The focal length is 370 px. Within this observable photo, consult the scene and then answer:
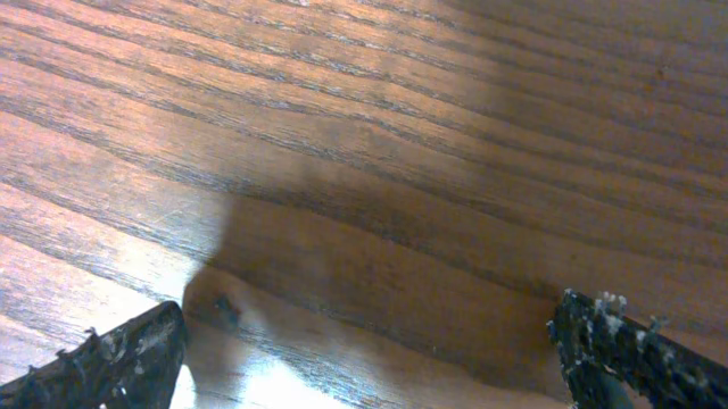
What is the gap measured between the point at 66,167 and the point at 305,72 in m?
0.070

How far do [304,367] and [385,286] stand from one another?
0.031 meters

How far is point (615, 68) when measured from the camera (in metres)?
0.097

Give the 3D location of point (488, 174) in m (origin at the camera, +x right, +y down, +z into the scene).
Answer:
(0.034, -0.008, 0.098)

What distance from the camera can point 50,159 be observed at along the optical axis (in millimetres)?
99

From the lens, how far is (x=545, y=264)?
0.323 ft

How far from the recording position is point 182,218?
0.326 ft

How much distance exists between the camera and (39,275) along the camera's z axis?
0.100m

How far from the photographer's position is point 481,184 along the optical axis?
0.098 metres

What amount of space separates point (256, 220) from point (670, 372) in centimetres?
9.2

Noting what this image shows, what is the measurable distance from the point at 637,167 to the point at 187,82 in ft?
0.403

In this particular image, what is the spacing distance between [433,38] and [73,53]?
9.7cm

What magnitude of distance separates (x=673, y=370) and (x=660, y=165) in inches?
2.34

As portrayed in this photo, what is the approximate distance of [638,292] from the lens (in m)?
0.098

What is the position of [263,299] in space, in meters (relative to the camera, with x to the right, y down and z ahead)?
(-0.026, 0.026, 0.099)

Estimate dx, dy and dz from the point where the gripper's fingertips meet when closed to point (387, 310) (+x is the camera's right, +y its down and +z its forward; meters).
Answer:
(0.007, -0.006, 0.004)

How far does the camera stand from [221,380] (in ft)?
0.328

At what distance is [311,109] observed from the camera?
9.8cm

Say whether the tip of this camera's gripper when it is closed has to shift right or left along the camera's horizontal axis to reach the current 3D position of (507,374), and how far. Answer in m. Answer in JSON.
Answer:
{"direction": "right", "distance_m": 0.040}

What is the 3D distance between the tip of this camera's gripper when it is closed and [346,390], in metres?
0.017

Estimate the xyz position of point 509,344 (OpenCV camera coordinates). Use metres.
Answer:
(0.040, 0.038, 0.099)
